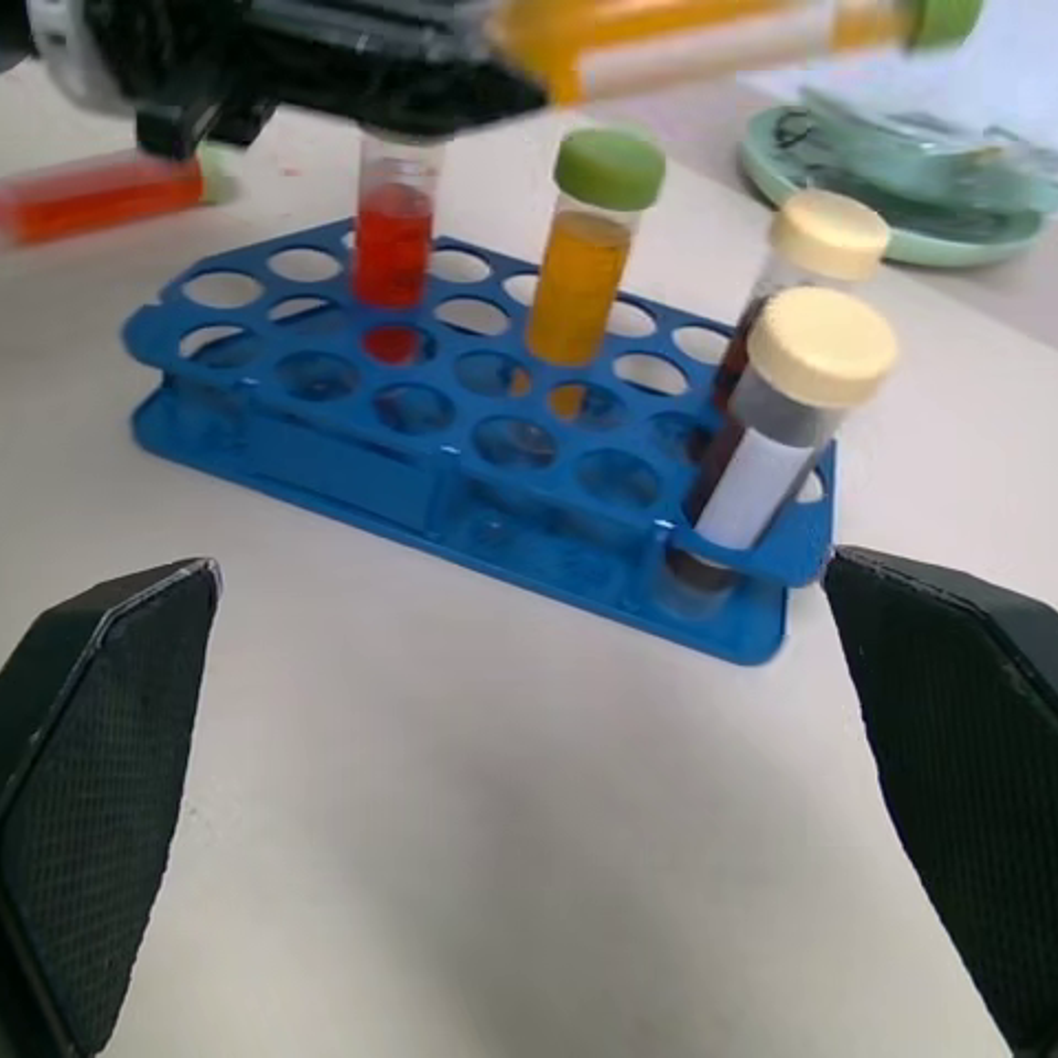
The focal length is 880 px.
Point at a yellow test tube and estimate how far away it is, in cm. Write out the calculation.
Position in the image: (609, 175)
Opposite edges: (570, 367), (617, 131)
Size in pixels = √((617 - 570)² + (367 - 131)²) = 241 px
True size ≈ 7.9 cm
Depth = focal length × true size / size in pixels = 880 × 7.9 / 241 = 28.8 cm
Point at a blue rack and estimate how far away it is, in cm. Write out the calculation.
Position in the image: (413, 428)
Opposite edges: (164, 290), (829, 530)
Size in pixels = √((829 - 164)² + (530 - 290)²) = 707 px
True size ≈ 23.9 cm
Depth = focal length × true size / size in pixels = 880 × 23.9 / 707 = 29.7 cm
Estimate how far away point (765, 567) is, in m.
0.262
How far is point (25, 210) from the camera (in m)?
0.378
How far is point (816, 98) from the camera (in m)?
0.565
